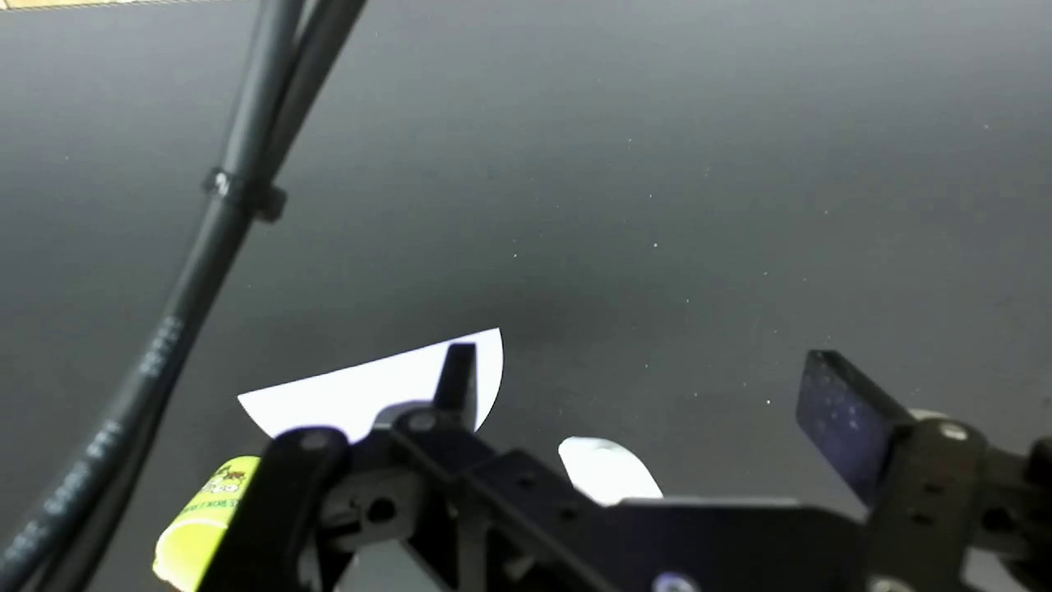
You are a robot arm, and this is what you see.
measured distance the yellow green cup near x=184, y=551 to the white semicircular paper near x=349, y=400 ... 18.0 centimetres.
